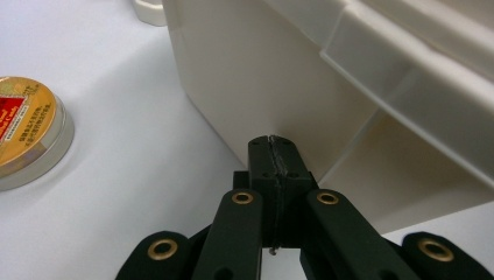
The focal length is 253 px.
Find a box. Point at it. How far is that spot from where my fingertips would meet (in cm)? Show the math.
Where the fingertips would meet: pixel (270, 154), depth ≈ 11.2 cm
Box: pixel (22, 134), depth ≈ 14.2 cm
Ahead = object depth - fingertip depth = 14.2 - 11.2 = 3.0 cm
Right of the fingertips ≈ -13.7 cm
Down from the fingertips ≈ -0.9 cm
Straight-line distance = √(ahead² + right² + down²) = √(3.0² + (-13.7)² + (-0.9)²) = 14.1 cm
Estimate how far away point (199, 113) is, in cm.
18.9
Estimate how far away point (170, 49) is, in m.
0.222
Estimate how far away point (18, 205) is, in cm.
14.4
